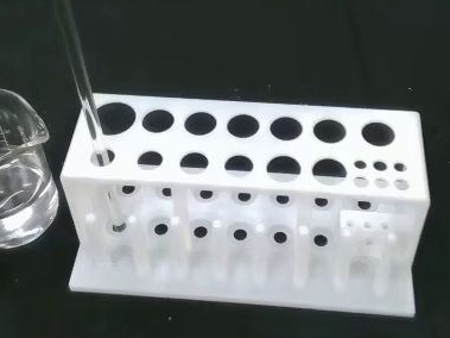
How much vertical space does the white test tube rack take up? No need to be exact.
9 cm.

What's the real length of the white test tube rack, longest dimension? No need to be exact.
23 cm.

